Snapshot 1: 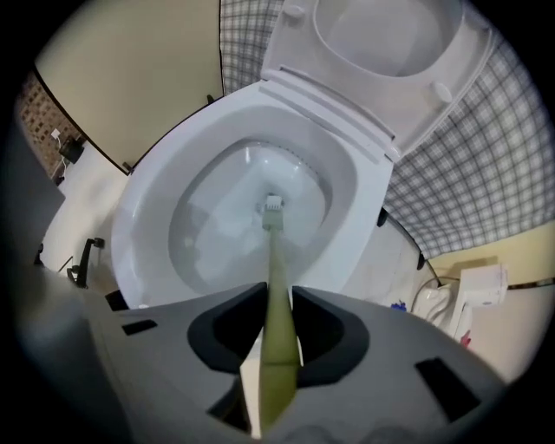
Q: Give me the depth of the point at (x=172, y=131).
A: about 0.154 m
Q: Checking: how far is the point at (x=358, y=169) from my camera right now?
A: about 0.197 m
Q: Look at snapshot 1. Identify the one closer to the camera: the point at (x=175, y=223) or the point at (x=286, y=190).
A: the point at (x=175, y=223)
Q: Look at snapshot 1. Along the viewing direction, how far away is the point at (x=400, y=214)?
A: about 0.599 m
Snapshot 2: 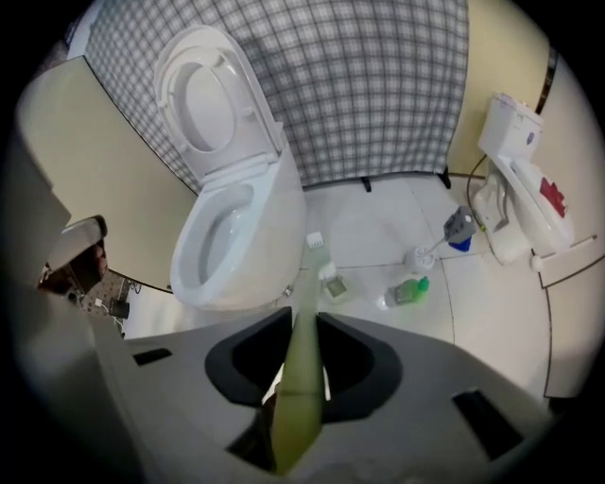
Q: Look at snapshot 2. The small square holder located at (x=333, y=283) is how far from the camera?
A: about 0.529 m
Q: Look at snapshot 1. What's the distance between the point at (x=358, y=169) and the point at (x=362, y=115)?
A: about 0.130 m
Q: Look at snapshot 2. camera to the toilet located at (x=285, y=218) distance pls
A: about 0.465 m
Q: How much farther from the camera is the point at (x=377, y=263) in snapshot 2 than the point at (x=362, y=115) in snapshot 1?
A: 0.411 m
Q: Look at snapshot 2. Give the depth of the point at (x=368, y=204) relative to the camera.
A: about 0.764 m
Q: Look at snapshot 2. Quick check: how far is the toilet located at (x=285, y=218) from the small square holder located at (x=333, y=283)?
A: about 0.300 m
